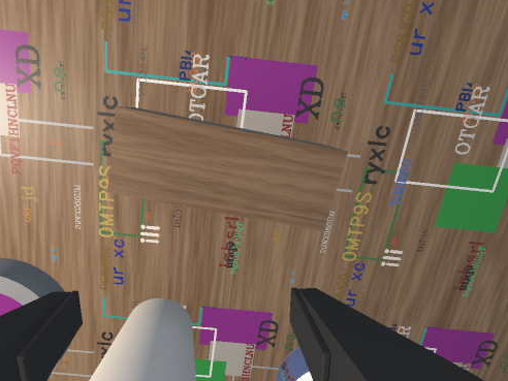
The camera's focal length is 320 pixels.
(1) Work out how much the end effector should move sideways and vertically to point at the block at x=223, y=168. Give it in mm.
Solution: Right: 16 mm and up: 37 mm.
(2) Would you say the cup at x=143, y=379 is less than 40 mm from the gripper's fingertips? (yes/no)
Solution: No.
(3) Robot self-check: advance 30 mm in gripper direction; still short of the block at x=223, y=168? (yes/no)
Solution: Yes.
